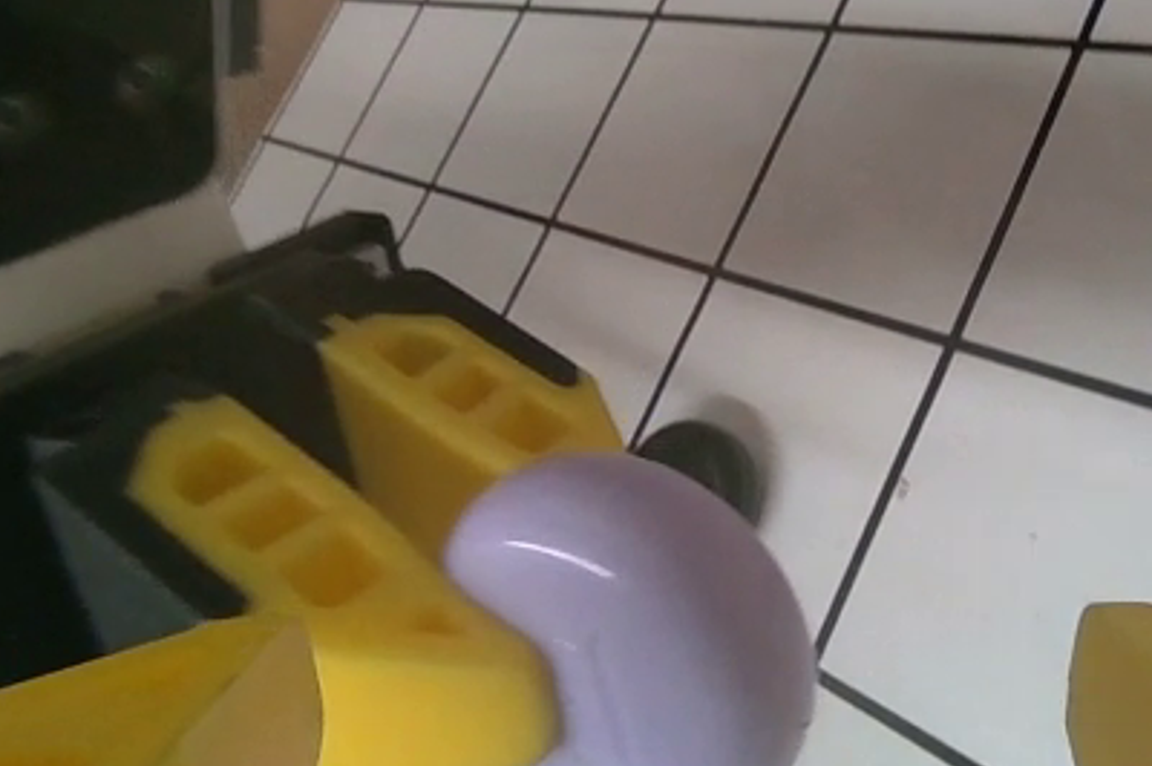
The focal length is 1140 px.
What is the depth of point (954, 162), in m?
0.356
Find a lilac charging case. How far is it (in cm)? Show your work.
Location: (652, 597)
Edge pixels: (554, 676), (783, 580)
Apparent size = sqrt((783 - 554)^2 + (676 - 580)^2) = 248 px
Actual size ≈ 2.8 cm
Depth = focal length * actual size / apparent size = 1140 * 2.8 / 248 = 12.9 cm
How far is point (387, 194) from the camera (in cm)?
57.4
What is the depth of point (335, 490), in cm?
14.5
